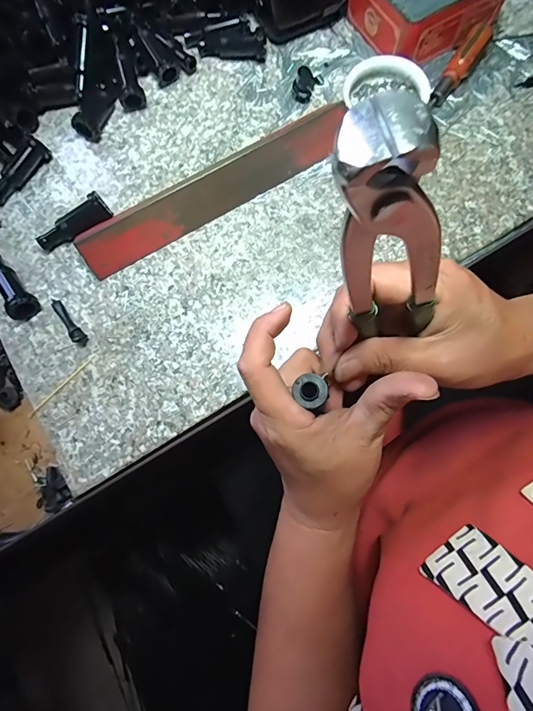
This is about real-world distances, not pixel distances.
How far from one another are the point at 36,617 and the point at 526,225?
128.5cm

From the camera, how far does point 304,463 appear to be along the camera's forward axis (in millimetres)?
206

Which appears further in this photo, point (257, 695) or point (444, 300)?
point (257, 695)

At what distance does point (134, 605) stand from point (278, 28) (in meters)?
1.172

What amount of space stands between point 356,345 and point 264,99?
0.301m

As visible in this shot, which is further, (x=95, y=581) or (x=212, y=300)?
(x=95, y=581)

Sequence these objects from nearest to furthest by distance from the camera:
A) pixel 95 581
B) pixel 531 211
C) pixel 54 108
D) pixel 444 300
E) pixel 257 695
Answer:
1. pixel 444 300
2. pixel 257 695
3. pixel 531 211
4. pixel 54 108
5. pixel 95 581

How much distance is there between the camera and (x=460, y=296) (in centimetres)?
19.2

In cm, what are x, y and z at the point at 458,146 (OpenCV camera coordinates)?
(17.6, -19.1, 35.8)

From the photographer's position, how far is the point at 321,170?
1.165 feet

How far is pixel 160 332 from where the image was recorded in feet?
1.072

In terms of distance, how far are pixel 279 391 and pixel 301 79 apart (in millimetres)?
321

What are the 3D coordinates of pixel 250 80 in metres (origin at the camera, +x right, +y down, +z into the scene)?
(-0.016, -0.272, 0.386)

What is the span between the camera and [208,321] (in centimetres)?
32.7

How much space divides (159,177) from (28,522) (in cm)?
31.8

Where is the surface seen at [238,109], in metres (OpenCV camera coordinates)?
(-0.027, -0.238, 0.378)

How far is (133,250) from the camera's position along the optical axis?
34.0 centimetres

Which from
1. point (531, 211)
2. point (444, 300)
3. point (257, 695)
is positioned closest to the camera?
point (444, 300)

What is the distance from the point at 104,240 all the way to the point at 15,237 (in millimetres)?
98

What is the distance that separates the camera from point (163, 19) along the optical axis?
387mm

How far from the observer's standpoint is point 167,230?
341 millimetres

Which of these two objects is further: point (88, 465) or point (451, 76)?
point (451, 76)

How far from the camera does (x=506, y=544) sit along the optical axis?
206 mm
